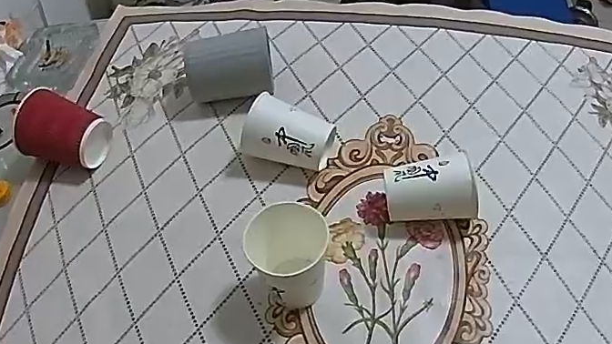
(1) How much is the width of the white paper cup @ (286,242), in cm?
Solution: 7.0 cm.
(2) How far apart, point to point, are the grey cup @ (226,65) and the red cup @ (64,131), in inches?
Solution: 8.1 in.
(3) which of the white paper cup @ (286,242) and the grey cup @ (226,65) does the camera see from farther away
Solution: The grey cup.
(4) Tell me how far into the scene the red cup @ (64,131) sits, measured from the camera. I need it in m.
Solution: 0.565 m.
